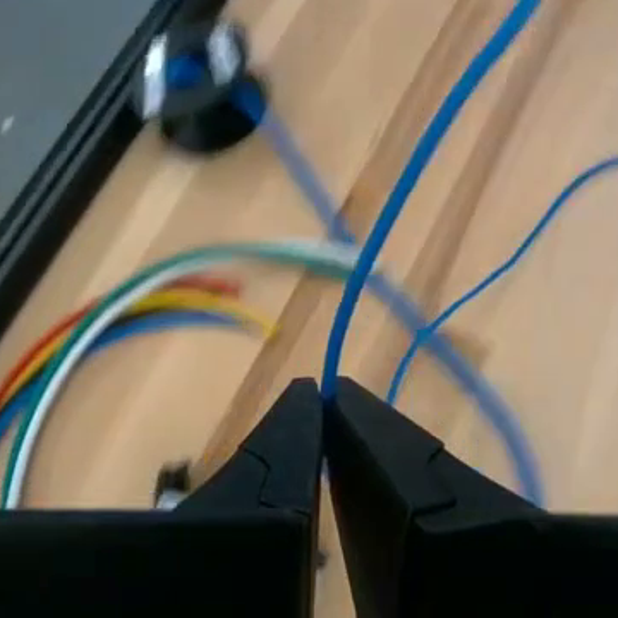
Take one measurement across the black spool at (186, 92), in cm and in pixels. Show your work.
Physical size ≈ 5.9 cm
Opposite edges: (138, 110), (247, 70)
Size in the image = sqrt((247 - 138)^2 + (110 - 70)^2) = 116 px
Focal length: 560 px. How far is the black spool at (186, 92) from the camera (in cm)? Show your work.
Depth = focal length * physical size / size in the image = 560 * 5.9 / 116 = 28.5 cm
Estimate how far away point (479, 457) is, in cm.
20.2
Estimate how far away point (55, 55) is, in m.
1.79
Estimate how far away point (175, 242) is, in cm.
28.6
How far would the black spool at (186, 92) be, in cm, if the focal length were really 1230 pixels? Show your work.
Depth = focal length * physical size / size in the image = 1230 * 5.9 / 116 = 62.6 cm
